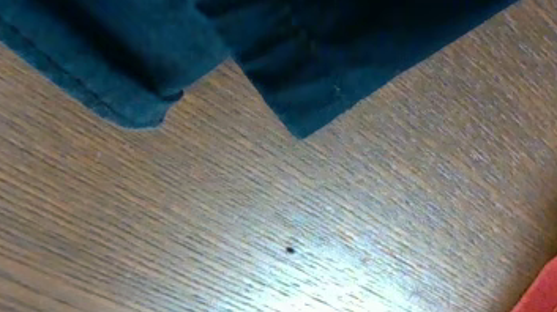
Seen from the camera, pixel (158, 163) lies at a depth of 14 centimeters.
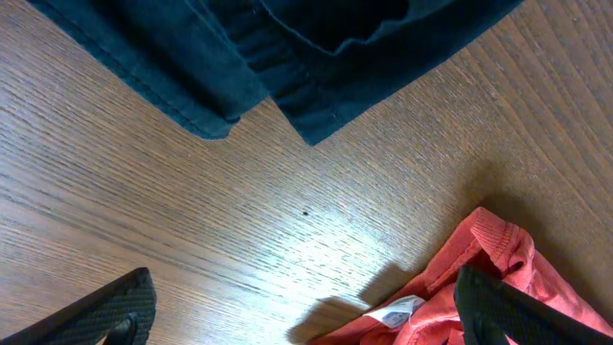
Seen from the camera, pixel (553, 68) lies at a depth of 14 centimeters.
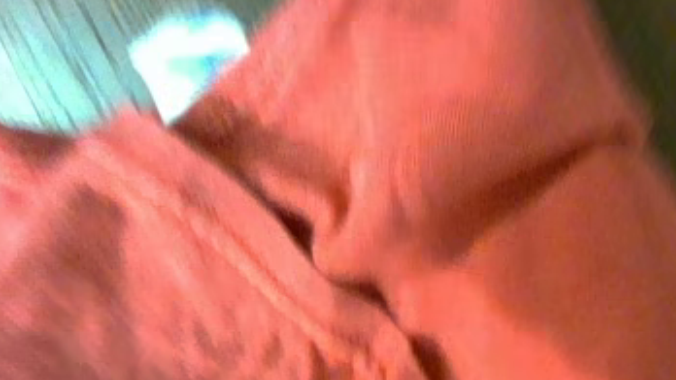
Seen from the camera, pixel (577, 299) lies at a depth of 11 centimeters.
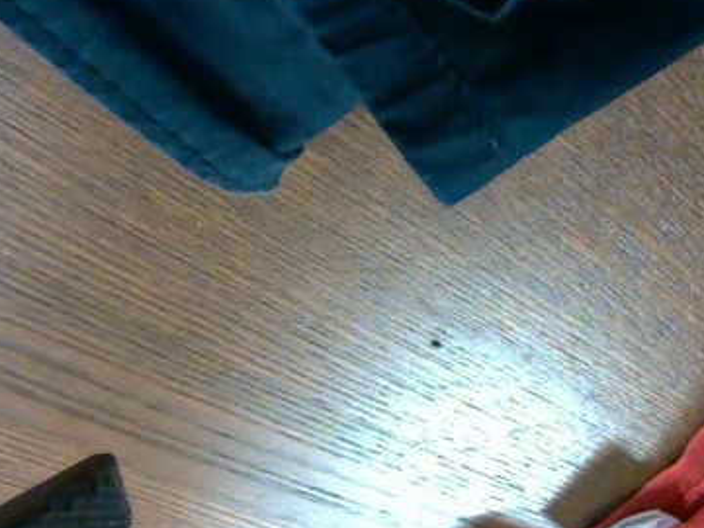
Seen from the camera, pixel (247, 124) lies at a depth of 10 centimeters.
